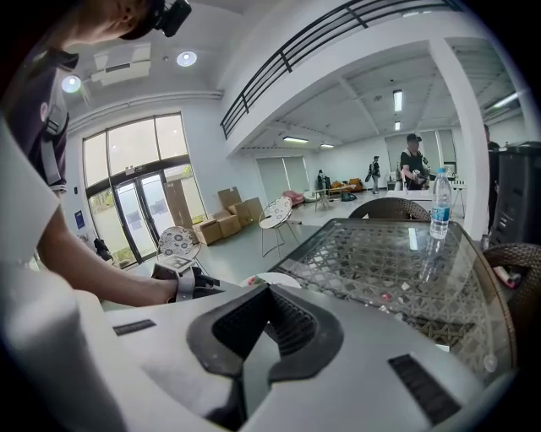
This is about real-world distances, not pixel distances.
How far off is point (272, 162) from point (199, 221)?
3.548 metres

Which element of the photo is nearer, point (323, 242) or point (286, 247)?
point (323, 242)

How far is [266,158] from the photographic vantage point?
4731mm

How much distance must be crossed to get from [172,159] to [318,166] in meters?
6.310

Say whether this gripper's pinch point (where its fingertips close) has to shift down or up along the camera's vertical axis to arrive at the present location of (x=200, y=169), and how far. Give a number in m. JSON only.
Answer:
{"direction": "up", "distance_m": 1.581}

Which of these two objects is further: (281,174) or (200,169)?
(281,174)

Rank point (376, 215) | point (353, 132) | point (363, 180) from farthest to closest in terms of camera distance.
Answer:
point (363, 180) → point (353, 132) → point (376, 215)

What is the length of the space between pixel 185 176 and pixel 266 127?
2.681m

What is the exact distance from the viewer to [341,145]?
4969 millimetres

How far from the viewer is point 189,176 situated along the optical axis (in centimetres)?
334.7

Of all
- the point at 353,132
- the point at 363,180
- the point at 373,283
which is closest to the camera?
the point at 373,283

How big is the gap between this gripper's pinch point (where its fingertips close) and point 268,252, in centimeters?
173.8

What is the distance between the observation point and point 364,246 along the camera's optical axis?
14.09 inches

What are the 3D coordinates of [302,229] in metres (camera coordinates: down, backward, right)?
(0.163, -2.268, 0.551)

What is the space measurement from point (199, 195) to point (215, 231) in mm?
1508

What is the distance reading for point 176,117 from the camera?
9.228ft

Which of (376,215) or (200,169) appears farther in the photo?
(200,169)

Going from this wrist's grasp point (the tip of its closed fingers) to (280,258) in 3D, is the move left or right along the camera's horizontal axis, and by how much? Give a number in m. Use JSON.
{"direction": "right", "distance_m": 0.113}

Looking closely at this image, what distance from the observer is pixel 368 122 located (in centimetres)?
289.1

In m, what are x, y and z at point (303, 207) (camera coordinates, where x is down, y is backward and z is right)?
(-0.549, -4.970, 1.280)

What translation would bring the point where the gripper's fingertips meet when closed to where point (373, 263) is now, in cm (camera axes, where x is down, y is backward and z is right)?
(6.1, -17.3, 27.8)

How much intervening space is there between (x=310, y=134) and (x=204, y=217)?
4.366m

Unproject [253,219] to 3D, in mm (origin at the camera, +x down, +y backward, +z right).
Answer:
(-35, -4009, -585)

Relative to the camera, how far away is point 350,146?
15.518ft

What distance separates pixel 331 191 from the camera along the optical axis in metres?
5.159

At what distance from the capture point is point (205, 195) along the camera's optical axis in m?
3.515

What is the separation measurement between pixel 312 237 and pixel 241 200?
3611 mm
